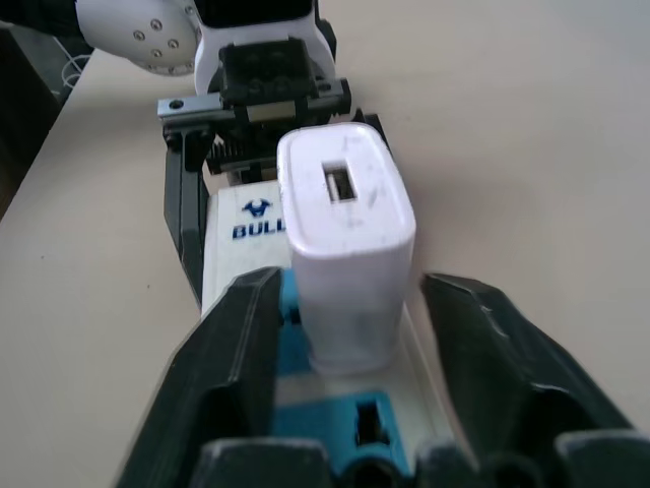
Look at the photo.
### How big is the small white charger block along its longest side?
Approx. 6 cm

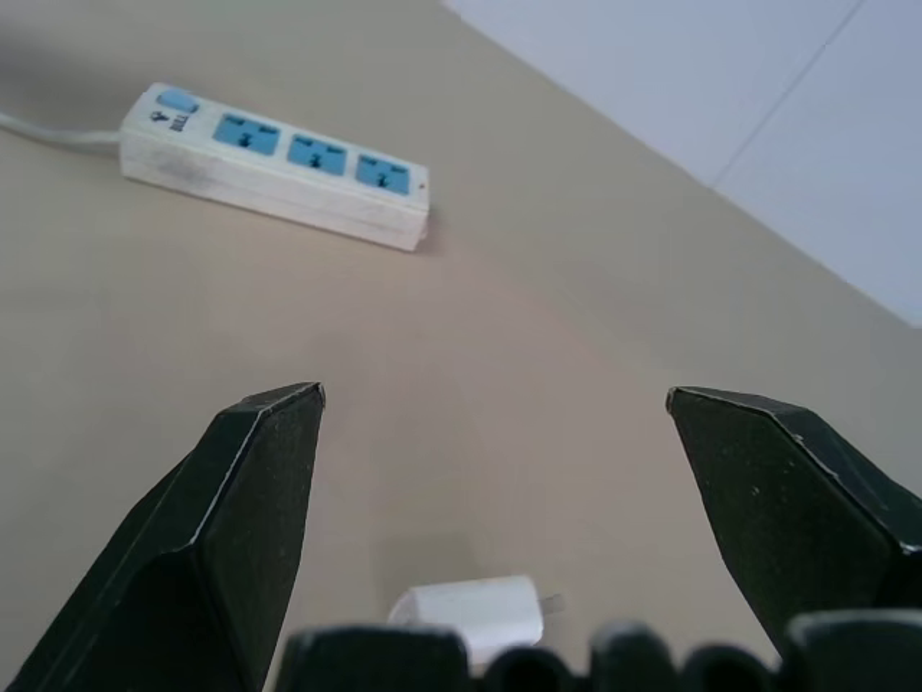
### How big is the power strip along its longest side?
Approx. 17 cm

